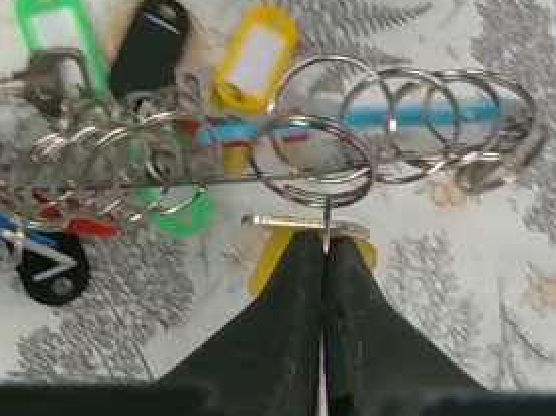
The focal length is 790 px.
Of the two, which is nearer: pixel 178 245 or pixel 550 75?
pixel 178 245

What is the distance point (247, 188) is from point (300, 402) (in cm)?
22.6

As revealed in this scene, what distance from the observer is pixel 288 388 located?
80mm

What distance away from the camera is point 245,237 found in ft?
0.961

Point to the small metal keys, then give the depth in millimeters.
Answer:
[61,192], 283 millimeters

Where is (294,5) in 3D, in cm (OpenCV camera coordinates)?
(0.6, -8.0, 30.8)

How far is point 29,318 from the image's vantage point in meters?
0.268

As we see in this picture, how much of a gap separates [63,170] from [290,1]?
108mm

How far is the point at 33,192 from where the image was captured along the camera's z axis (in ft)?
0.918

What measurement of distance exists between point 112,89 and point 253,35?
0.184ft

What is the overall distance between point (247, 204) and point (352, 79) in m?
0.067

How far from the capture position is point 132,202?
0.284 meters

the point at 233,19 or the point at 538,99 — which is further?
the point at 538,99

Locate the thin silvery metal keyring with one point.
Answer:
(312, 162)

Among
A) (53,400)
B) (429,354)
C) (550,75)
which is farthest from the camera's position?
(550,75)

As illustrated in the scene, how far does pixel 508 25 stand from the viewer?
13.39 inches

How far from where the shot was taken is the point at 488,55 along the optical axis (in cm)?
33.5

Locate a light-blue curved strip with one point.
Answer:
(474, 112)

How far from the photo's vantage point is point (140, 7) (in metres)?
0.285

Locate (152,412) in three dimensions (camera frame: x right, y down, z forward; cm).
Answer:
(-0.5, 0.9, 3.5)
